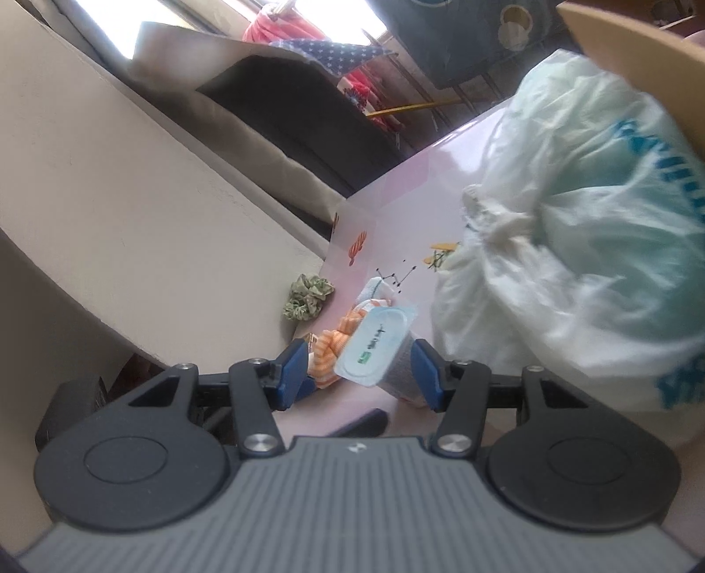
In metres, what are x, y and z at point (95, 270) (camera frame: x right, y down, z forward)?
(-0.334, -0.008, 0.320)

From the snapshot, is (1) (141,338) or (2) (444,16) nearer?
(1) (141,338)

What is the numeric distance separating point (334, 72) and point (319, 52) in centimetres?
9.6

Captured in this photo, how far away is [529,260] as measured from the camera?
0.473 feet

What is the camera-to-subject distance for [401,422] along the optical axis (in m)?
0.265

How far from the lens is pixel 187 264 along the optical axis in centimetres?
38.8

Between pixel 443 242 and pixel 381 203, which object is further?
pixel 381 203

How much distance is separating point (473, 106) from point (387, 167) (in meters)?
0.787

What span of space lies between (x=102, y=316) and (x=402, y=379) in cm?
37.2

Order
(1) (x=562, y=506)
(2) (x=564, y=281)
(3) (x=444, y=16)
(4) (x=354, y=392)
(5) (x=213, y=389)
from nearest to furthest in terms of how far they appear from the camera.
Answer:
(1) (x=562, y=506) → (5) (x=213, y=389) → (2) (x=564, y=281) → (4) (x=354, y=392) → (3) (x=444, y=16)

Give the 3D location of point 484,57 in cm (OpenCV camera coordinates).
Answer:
(50.9, -87.7, 103.2)

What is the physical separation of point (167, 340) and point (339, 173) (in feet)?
1.834

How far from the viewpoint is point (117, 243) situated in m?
0.339

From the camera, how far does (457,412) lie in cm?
6.8

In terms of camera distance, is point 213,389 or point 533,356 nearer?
point 213,389

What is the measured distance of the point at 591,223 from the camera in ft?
0.398

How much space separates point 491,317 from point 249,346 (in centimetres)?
33.8

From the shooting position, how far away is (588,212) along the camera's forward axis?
0.124 m

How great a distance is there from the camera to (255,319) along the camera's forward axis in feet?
1.407

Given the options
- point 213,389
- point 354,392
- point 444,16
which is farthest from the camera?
point 444,16

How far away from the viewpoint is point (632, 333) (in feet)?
0.312

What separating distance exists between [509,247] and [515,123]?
8.6 cm

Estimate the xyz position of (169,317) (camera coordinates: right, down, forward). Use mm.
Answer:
(-243, 52, 372)
